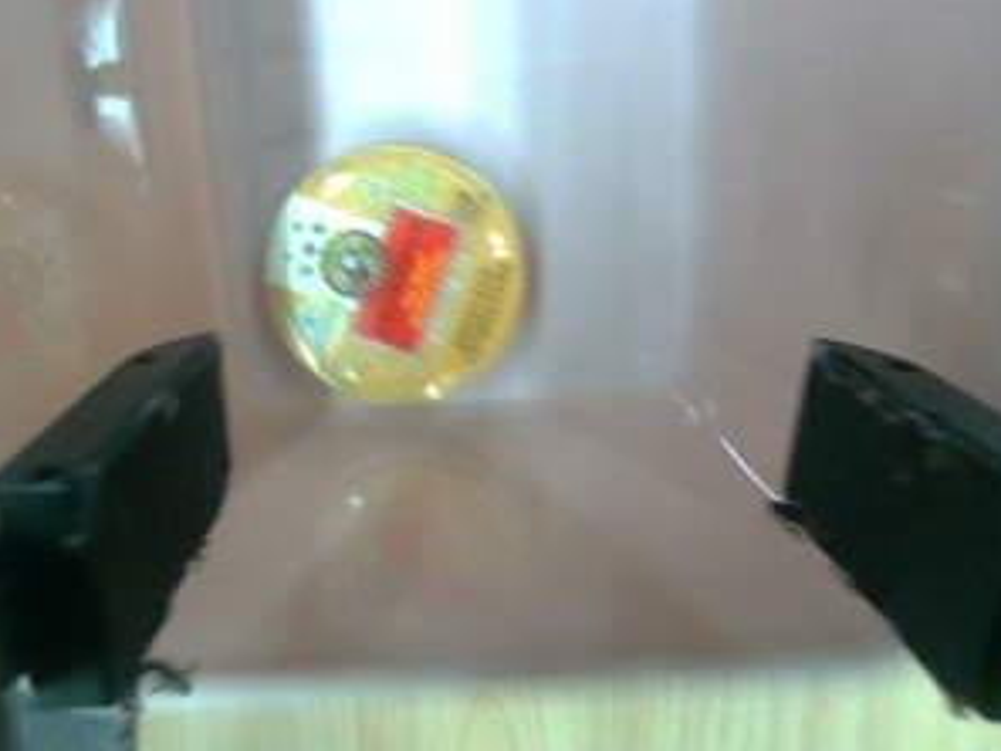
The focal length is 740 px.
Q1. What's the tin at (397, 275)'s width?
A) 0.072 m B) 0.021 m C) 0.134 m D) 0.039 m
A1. A

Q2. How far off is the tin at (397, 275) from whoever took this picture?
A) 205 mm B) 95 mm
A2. A

